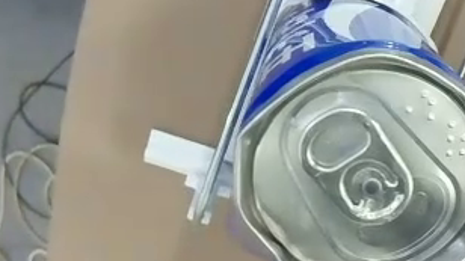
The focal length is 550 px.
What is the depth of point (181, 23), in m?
0.233
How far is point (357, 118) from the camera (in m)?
0.100
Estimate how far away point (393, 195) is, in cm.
10.4
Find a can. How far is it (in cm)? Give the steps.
Location: (370, 166)
Opposite edges: (254, 234), (453, 71)
Apparent size = sqrt((453 - 254)^2 + (234 - 71)^2) = 257 px
Real size ≈ 4.9 cm
Depth = focal length * real size / apparent size = 550 * 4.9 / 257 = 10.5 cm
